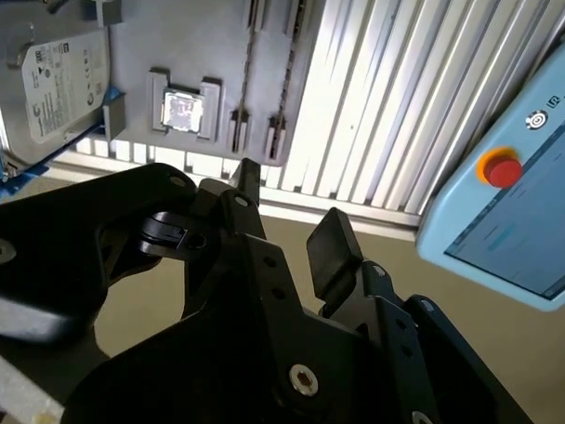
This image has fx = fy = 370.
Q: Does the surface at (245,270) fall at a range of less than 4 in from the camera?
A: Yes
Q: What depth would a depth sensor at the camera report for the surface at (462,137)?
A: 14.4 in
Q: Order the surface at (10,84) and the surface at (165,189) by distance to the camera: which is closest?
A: The surface at (165,189)
